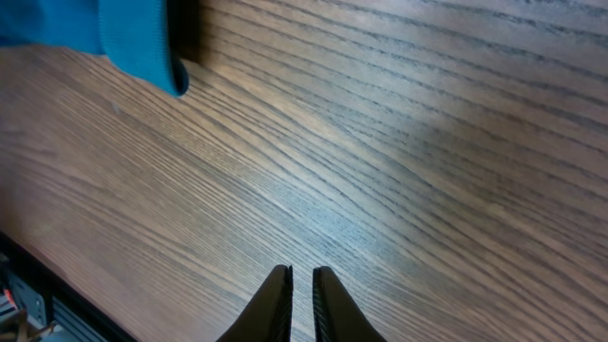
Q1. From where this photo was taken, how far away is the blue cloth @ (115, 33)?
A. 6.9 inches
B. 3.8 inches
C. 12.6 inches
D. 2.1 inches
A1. A

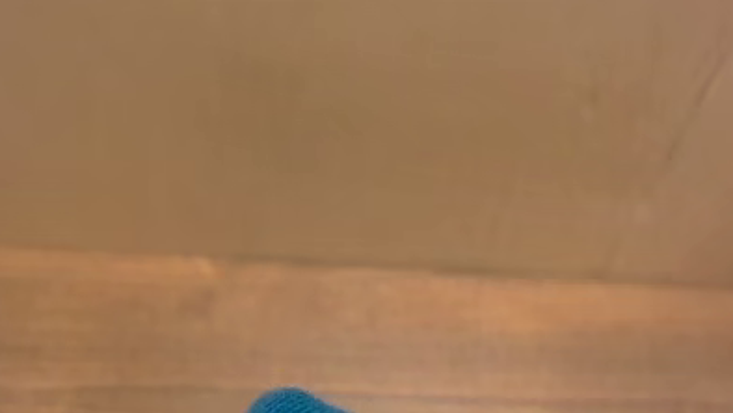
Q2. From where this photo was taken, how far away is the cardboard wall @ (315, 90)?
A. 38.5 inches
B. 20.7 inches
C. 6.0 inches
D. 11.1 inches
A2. B

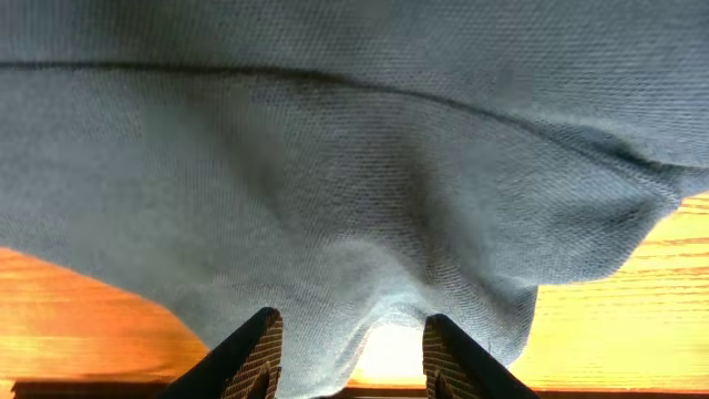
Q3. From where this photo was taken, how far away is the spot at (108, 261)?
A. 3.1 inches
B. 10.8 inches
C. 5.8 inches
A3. C

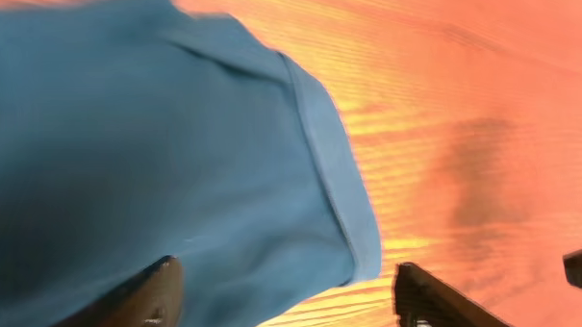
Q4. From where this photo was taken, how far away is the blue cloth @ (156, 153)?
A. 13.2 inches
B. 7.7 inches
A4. B

